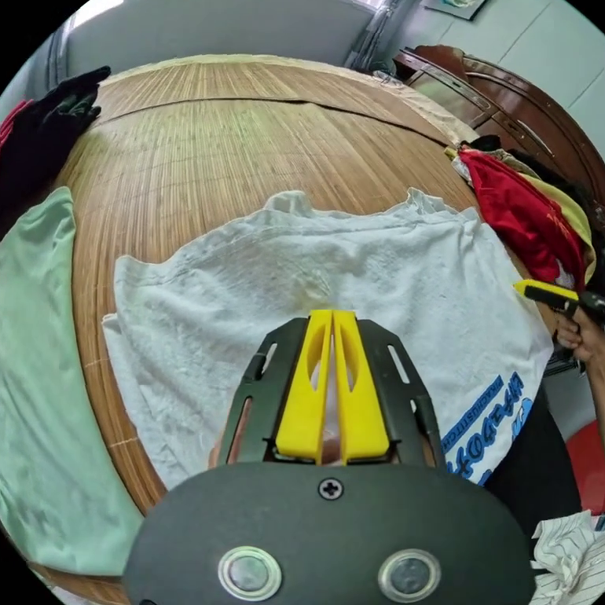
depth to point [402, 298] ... 10.4 inches
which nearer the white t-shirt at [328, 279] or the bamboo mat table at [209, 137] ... The white t-shirt
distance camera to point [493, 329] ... 11.1 inches
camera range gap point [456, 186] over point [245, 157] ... 7.8 inches
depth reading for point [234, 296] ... 7.9 inches
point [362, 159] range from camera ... 16.3 inches
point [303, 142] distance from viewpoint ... 15.3 inches
